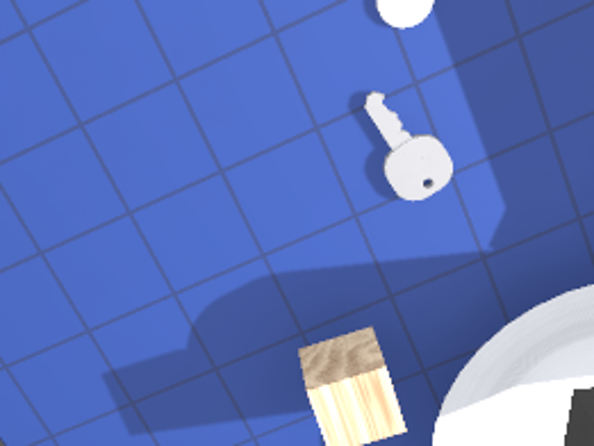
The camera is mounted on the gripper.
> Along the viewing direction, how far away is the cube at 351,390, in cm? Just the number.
38
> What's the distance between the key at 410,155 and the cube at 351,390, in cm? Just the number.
9
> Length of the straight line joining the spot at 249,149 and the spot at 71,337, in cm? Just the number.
11
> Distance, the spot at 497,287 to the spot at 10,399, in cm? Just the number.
21
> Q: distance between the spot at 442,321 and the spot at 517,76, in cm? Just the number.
10
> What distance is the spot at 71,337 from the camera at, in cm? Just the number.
40
